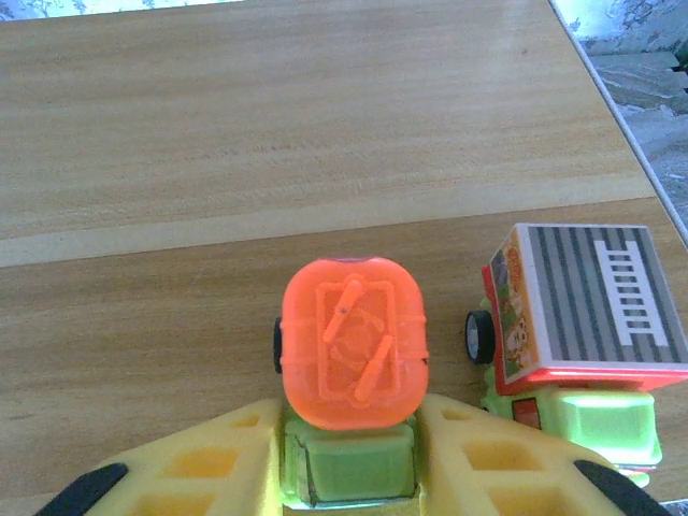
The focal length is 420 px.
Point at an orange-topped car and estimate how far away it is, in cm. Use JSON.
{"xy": [352, 354], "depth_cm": 7.0}
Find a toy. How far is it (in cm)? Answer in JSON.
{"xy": [584, 338], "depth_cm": 7.2}
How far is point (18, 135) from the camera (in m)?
0.144
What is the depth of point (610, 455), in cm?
7.0
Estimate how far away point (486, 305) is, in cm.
10.3
